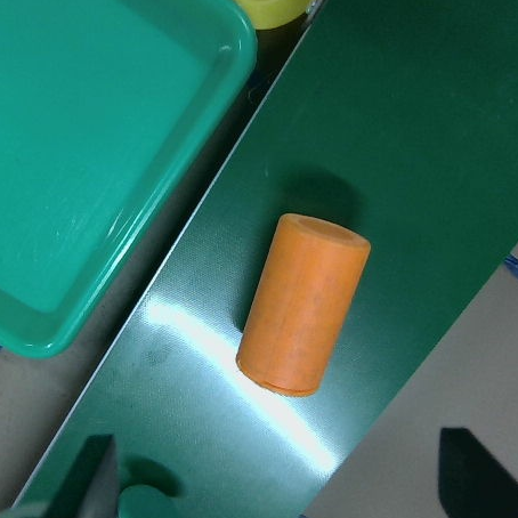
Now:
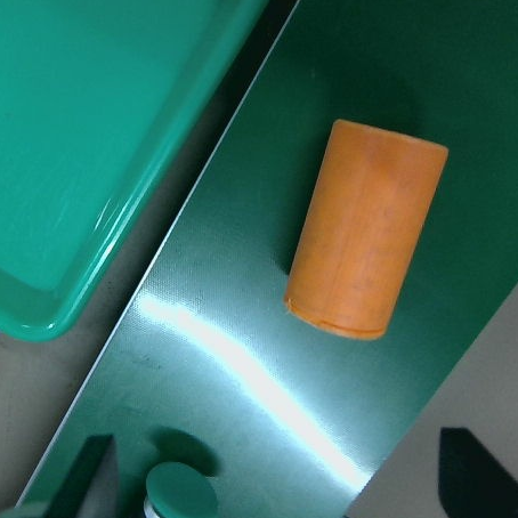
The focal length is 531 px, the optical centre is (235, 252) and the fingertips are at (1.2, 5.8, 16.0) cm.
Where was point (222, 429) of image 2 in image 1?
[186, 457]
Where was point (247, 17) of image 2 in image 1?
[227, 93]
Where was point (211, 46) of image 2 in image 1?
[197, 115]
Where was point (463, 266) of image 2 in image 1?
[392, 330]
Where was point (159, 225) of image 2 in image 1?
[147, 262]
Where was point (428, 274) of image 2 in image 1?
[361, 337]
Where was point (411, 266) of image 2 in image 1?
[338, 339]
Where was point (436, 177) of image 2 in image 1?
[359, 270]
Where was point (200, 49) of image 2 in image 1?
[188, 114]
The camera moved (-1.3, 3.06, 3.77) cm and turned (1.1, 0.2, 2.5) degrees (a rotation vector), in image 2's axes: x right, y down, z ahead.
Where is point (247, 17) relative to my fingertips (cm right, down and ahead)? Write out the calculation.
In image 1: (227, 93)
Lens distortion: small
With the camera's turn undone = (227, 93) rotated by (-1.1, -0.2, -2.5) degrees = (219, 105)
Shift in y = 105 - 17 = 88 px
Pixels from centre = 105 - 252 = -147 px
Depth = (focal length * move down - pixels from centre * move ahead) / shift = (531 * 3.06 - (-147) * 3.77) / 88 = (1624.86 - (-554.19)) / 88 = 2179.05 / 88 = 24.8 cm
Right of the camera = (x - centre x) * depth / focal length = (247 - 235) * 24.8 / 531 = 0.6 cm
Down from the camera = (y - centre y) * depth / focal length = (17 - 252) * 24.8 / 531 = -11.0 cm
Offset = (right, down, depth) - fingertips = (0.6, -11.0, 24.8) - (1.2, 5.8, 16.0) = (-0.6, -16.8, 8.8) cm
Between the fingers? no
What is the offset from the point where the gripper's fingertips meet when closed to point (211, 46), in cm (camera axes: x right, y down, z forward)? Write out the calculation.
In image 1: (197, 115)
Lens distortion: small
With the camera's turn undone = (197, 115) rotated by (-1.1, -0.2, -2.5) degrees = (190, 128)
Shift in y = 128 - 46 = 82 px
Pixels from centre = 128 - 252 = -124 px
Depth = (focal length * move down - pixels from centre * move ahead) / shift = (531 * 3.06 - (-124) * 3.77) / 82 = (1624.86 - (-467.48)) / 82 = 2092.34 / 82 = 25.5 cm
Right of the camera = (x - centre x) * depth / focal length = (211 - 235) * 25.5 / 531 = -1.2 cm
Down from the camera = (y - centre y) * depth / focal length = (46 - 252) * 25.5 / 531 = -9.9 cm
Offset = (right, down, depth) - fingertips = (-1.2, -9.9, 25.5) - (1.2, 5.8, 16.0) = (-2.4, -15.7, 9.5) cm
Between the fingers? no
